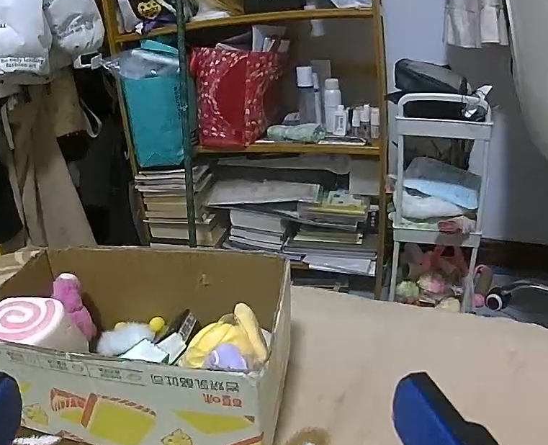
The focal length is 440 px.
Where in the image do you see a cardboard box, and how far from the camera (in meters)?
(138, 412), 0.275 meters

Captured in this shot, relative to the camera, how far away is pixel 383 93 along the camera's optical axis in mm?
942

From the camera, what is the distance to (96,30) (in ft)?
3.248

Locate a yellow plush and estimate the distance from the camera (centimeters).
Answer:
(228, 336), 30.4 centimeters

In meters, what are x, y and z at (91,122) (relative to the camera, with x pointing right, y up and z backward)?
(-0.534, 0.307, -1.223)

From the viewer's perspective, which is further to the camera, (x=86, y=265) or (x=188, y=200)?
(x=188, y=200)

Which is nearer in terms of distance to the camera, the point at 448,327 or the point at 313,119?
the point at 448,327

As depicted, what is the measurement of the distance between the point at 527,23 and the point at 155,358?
0.863 metres

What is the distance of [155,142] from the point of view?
111.0 centimetres

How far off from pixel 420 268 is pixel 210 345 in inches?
35.68

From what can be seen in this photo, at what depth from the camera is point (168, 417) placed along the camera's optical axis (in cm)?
27.3

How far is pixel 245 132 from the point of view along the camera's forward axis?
1090 millimetres

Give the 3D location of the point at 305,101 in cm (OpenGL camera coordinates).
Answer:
(8.6, 30.9, -111.7)

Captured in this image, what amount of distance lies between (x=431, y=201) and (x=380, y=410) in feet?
2.069

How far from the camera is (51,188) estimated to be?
115.6 centimetres

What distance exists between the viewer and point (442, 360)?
39.6 cm

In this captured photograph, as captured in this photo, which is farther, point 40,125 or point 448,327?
point 40,125

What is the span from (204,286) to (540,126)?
0.723 metres

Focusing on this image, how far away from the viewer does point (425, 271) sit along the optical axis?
1.098m

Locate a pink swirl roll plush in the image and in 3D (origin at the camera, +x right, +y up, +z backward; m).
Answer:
[27, 323], at (-0.180, -0.074, -0.285)
